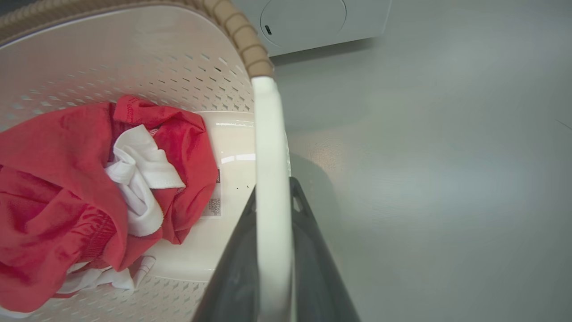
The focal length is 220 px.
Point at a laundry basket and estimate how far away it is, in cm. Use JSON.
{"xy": [171, 52], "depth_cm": 16.6}
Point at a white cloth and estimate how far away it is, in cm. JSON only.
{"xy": [140, 170], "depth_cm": 19.5}
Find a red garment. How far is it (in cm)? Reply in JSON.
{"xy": [62, 202], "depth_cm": 16.9}
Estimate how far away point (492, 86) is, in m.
0.229
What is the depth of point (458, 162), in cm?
23.3
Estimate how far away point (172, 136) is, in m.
0.230
